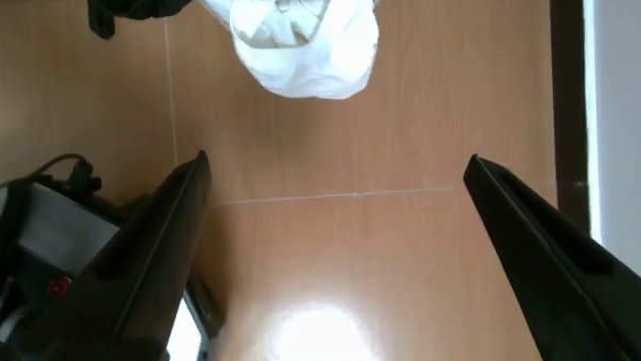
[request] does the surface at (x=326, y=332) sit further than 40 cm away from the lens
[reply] yes
